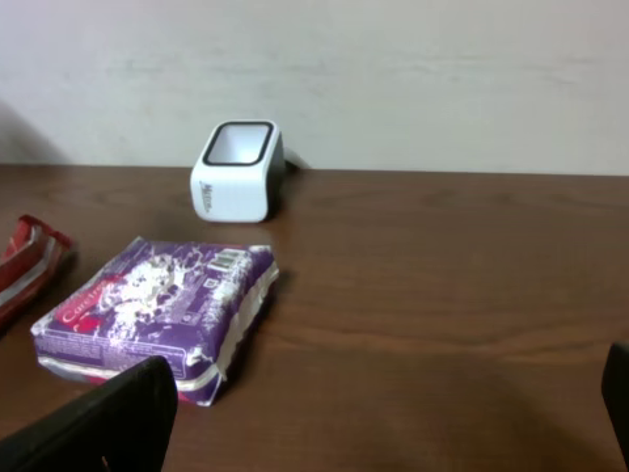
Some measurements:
### In the direction the gripper is pointing, how far off is the purple packet in millimeters?
Estimated 164 millimetres.

### Tell me which way, left or right, the TCP should go for the red wrapper.
Left, no doubt.

### Measured only along the gripper's pointing direction, how far away from the fingertips is the red wrapper in millimeters?
Something like 233 millimetres.

### I need to line up with the purple packet. How far sideways in millimeters?
Approximately 143 millimetres left.

